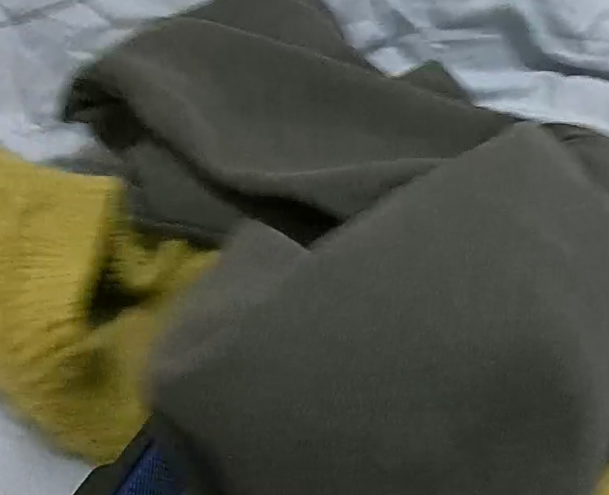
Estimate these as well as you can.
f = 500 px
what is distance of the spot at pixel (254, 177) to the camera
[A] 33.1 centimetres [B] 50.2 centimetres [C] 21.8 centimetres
C
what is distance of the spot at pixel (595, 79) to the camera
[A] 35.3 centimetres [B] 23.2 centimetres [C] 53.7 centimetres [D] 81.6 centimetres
A
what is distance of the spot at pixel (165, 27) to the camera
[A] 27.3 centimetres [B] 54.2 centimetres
A
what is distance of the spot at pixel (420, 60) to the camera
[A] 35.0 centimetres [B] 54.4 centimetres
A
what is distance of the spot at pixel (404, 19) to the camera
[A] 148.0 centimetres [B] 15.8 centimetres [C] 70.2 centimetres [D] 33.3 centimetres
D
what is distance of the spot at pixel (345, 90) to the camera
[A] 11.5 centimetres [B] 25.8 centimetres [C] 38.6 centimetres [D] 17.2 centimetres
B
